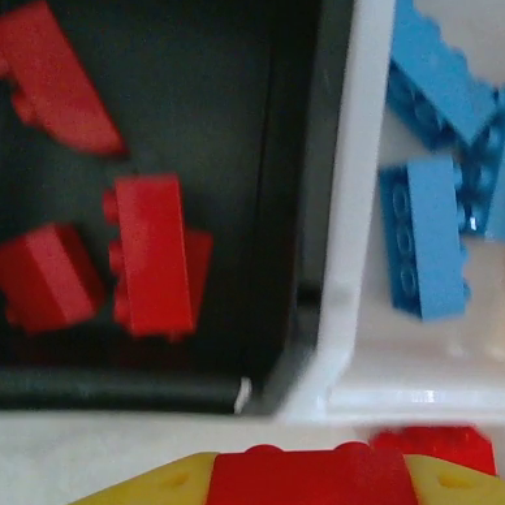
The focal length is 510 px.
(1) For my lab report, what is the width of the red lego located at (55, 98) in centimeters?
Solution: approximately 2.5 cm
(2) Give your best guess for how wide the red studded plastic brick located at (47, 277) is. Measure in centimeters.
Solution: approximately 3.2 cm
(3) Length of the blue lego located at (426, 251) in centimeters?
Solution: approximately 6.3 cm
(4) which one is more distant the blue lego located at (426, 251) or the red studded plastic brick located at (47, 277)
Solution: the blue lego
